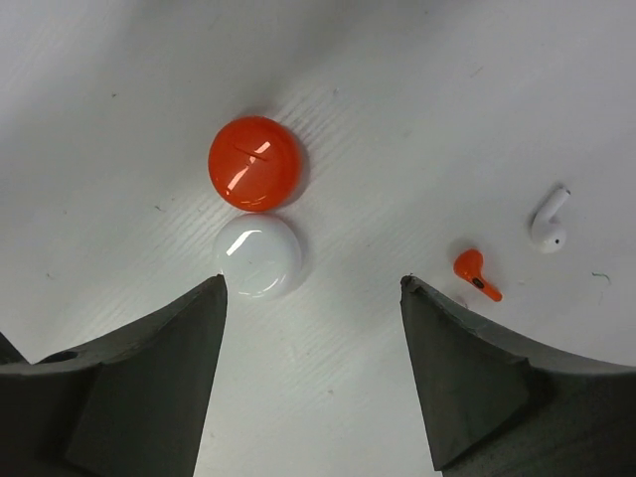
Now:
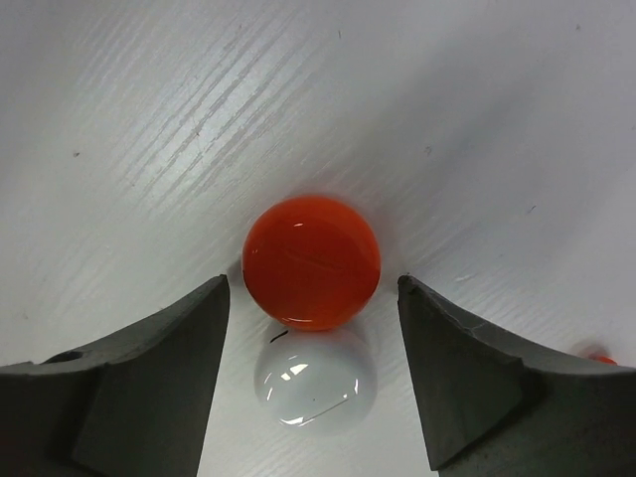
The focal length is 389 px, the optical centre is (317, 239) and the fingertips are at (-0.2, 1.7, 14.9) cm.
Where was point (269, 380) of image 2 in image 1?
[221, 244]
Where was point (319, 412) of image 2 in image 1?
[254, 274]
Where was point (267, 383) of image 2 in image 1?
[220, 246]
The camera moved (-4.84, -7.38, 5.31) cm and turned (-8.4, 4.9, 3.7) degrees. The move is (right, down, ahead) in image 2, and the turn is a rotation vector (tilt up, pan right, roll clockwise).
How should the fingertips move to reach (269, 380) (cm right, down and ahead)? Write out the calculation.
Match in image 1: (221, 244)
Lens distortion: small
With the camera's turn undone = (221, 244) rotated by (8.4, -4.9, -3.7) degrees = (183, 194)
Parallax in y = 194 - 380 = -186 px
Pixels from centre = 194 - 239 = -45 px
Depth = (focal length · move down - pixels from centre · move ahead) / parallax = (389 · (-7.38) - (-45) · 5.31) / (-186) = (-2870.82 - (-238.95)) / (-186) = -2631.87 / (-186) = 14.1 cm
Right of the camera = (x - centre x) · depth / focal length = (269 - 317) · 14.1 / 389 = -1.7 cm
Down from the camera = (y - centre y) · depth / focal length = (380 - 239) · 14.1 / 389 = 5.1 cm
Offset = (right, down, depth) - fingertips = (-1.7, 5.1, 14.1) - (-0.2, 1.7, 14.9) = (-1.5, 3.4, -0.8) cm
Between the fingers? maybe
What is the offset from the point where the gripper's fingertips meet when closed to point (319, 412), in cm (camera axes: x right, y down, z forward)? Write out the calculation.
Match in image 1: (254, 274)
Lens distortion: small
With the camera's turn undone = (254, 274) rotated by (8.4, -4.9, -3.7) degrees = (220, 222)
Parallax in y = 222 - 412 = -190 px
Pixels from centre = 222 - 239 = -17 px
Depth = (focal length · move down - pixels from centre · move ahead) / parallax = (389 · (-7.38) - (-17) · 5.31) / (-190) = (-2870.82 - (-90.27)) / (-190) = -2780.55 / (-190) = 14.6 cm
Right of the camera = (x - centre x) · depth / focal length = (319 - 317) · 14.6 / 389 = 0.1 cm
Down from the camera = (y - centre y) · depth / focal length = (412 - 239) · 14.6 / 389 = 6.5 cm
Offset = (right, down, depth) - fingertips = (0.1, 6.5, 14.6) - (-0.2, 1.7, 14.9) = (0.3, 4.8, -0.3) cm
Between the fingers? no
